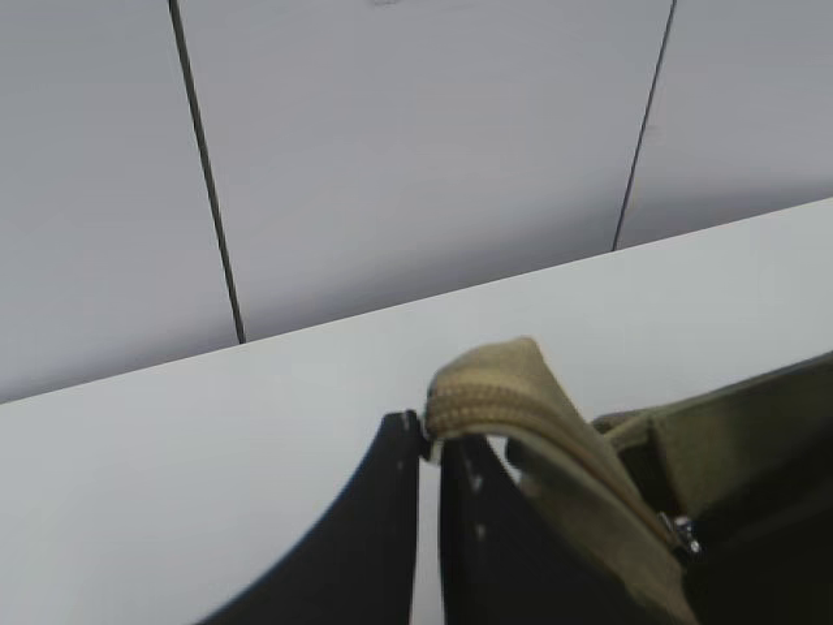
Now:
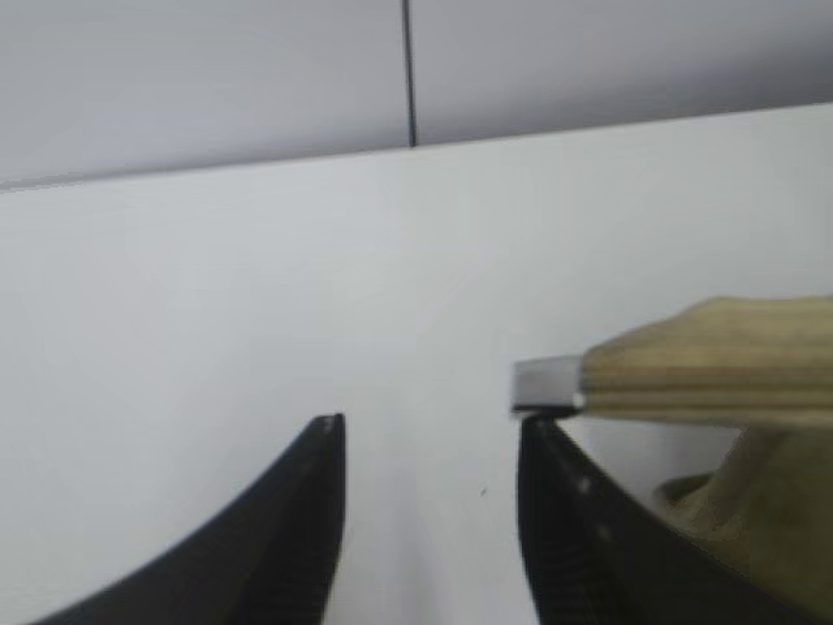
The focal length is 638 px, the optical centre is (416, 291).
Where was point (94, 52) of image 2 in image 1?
out of view
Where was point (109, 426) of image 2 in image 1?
out of view
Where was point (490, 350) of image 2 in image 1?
hidden
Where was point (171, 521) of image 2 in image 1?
out of view
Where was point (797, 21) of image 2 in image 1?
[541, 216]
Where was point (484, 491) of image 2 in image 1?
out of view
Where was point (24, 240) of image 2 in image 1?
out of view
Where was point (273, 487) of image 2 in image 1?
on the gripper
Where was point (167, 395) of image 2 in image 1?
out of view
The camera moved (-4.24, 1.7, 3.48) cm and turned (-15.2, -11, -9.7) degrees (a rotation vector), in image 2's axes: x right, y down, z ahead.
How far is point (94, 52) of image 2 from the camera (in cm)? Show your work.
Same point in image 1: out of view, so can't triangulate
Depth ≈ 40.0 cm
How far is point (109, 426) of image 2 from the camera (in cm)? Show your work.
Same point in image 1: out of view, so can't triangulate
Depth ≈ 31.7 cm
